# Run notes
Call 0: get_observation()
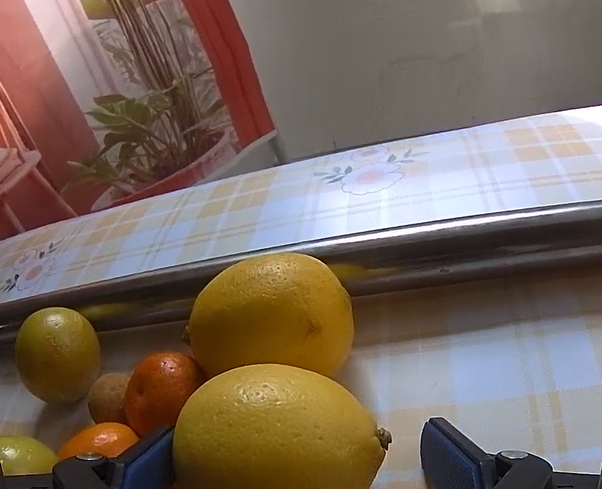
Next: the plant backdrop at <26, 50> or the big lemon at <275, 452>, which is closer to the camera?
The big lemon
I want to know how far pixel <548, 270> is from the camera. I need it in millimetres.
Roughly 194mm
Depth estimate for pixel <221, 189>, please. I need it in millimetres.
Roughly 365mm
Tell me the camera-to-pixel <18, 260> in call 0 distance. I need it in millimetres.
Roughly 393mm
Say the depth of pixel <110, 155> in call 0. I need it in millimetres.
Roughly 948mm
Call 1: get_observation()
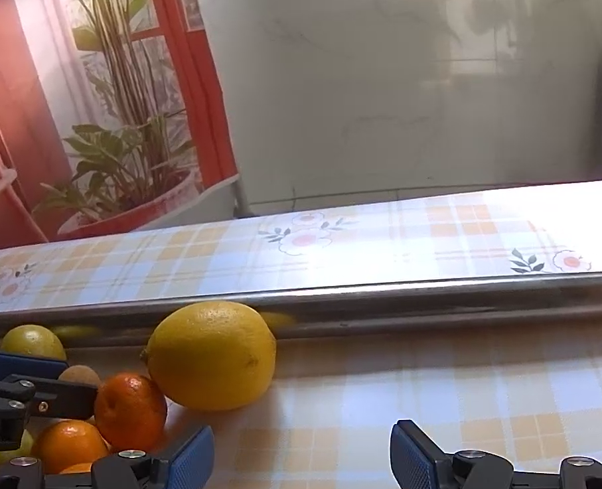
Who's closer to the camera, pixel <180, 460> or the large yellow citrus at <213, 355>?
Pixel <180, 460>
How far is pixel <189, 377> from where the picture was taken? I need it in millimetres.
Roughly 219mm
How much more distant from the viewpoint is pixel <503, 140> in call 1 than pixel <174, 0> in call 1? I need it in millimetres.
Roughly 339mm
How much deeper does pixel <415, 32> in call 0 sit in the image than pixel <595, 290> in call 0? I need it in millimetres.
Roughly 982mm
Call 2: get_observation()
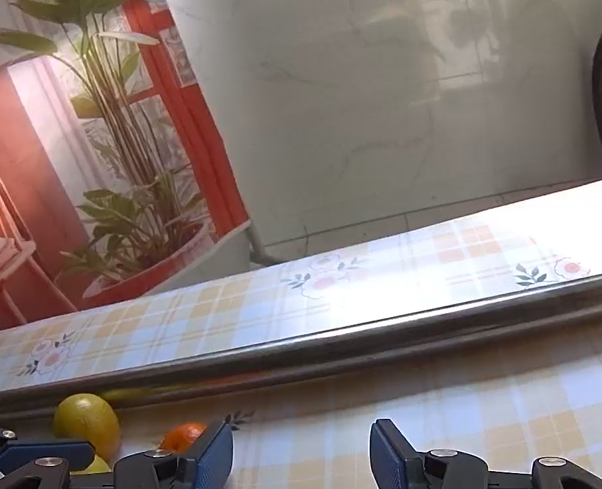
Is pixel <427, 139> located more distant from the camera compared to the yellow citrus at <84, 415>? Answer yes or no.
Yes
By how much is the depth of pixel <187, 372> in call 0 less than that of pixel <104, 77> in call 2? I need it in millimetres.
782mm
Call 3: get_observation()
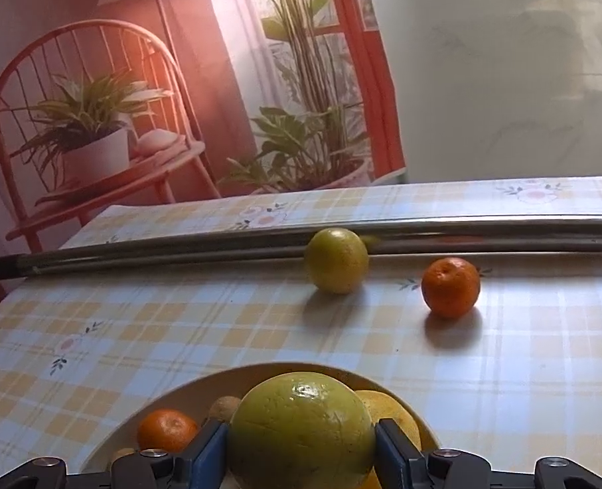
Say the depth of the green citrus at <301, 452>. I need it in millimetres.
Roughly 122mm
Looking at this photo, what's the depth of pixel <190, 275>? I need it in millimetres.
Roughly 455mm
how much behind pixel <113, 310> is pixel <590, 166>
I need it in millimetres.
Roughly 868mm
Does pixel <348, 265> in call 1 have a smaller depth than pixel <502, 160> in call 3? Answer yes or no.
Yes
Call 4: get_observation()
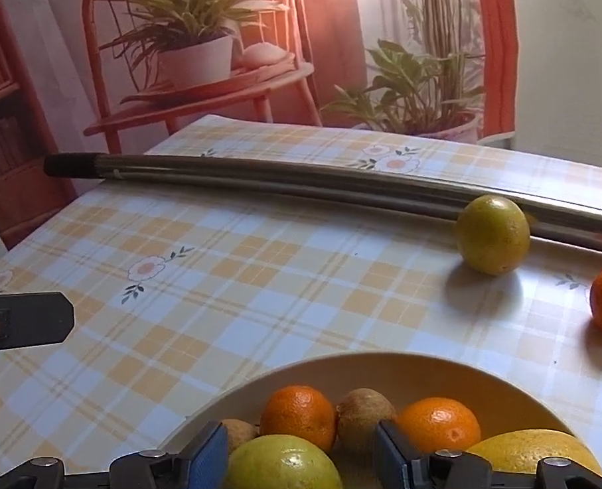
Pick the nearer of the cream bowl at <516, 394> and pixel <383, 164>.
The cream bowl at <516, 394>
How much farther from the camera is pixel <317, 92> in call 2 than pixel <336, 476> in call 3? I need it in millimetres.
1177mm
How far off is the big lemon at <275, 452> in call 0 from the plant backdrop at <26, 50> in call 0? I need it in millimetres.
Roughly 923mm
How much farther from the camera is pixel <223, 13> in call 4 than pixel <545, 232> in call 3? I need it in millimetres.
533mm
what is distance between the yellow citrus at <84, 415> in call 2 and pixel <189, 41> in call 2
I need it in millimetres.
Roughly 1170mm
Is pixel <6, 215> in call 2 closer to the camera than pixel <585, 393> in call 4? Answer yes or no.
No
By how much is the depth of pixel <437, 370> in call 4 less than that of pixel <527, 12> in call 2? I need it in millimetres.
920mm
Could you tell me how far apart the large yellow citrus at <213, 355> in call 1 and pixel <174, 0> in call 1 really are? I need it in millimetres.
Roughly 983mm
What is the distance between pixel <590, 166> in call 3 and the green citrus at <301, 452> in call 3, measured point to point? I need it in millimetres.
Roughly 1497mm
